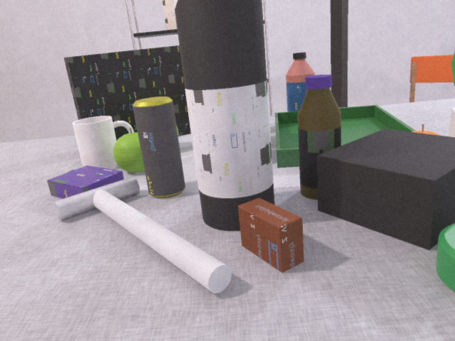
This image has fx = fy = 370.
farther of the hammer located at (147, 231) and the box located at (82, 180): box
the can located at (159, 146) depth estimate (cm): 48.9
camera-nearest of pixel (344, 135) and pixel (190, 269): pixel (190, 269)
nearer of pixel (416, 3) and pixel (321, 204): pixel (321, 204)
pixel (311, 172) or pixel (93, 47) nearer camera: pixel (311, 172)
